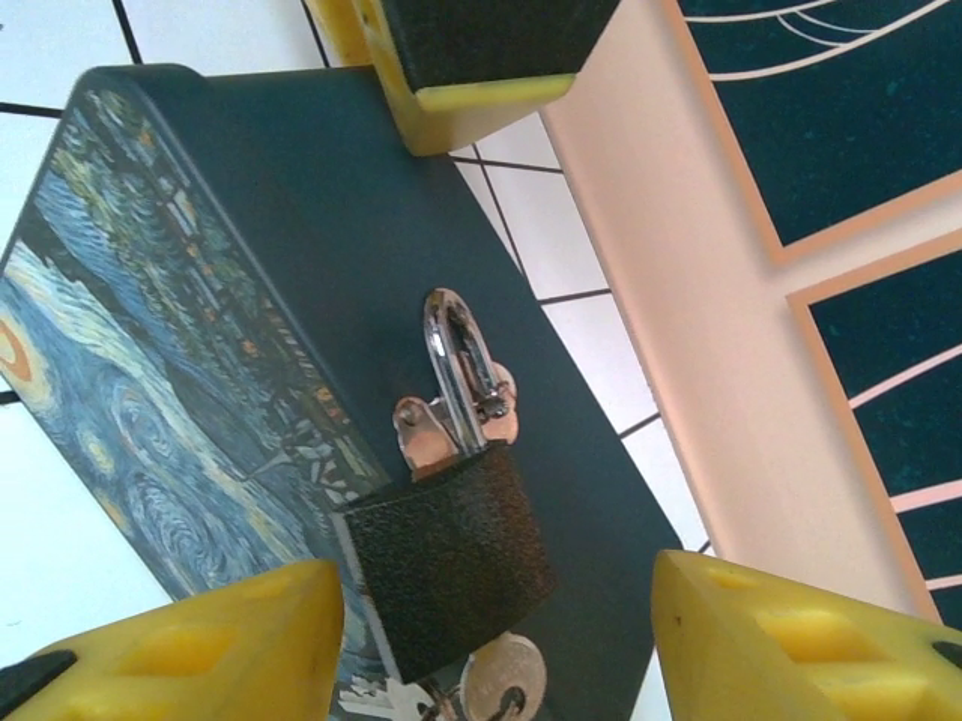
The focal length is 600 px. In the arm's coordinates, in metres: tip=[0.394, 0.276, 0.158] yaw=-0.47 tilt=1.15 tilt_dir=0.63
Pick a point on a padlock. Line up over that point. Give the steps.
Padlock: pixel (445, 555)
Where the gripper would land: (481, 587)
Offset right in the picture ≈ -0.008 m
Offset up in the picture ≈ 0.004 m
Picture right, in the arm's axes = (cos(yaw), sin(yaw)) = (cos(-0.47), sin(-0.47)) = (0.892, -0.453)
Picture up, in the arm's axes = (-sin(yaw), cos(yaw)) = (0.453, 0.892)
Move = offset right × picture right + offset up × picture up = -0.008 × (0.892, -0.453) + 0.004 × (0.453, 0.892) = (-0.005, 0.007) m
Target = tip + move = (0.394, 0.276) + (-0.005, 0.007) = (0.389, 0.283) m
Distance to move = √((-0.005)² + 0.007²) = 0.009 m
Already lined up (within 0.02 m)? 0.009 < 0.02, so yes
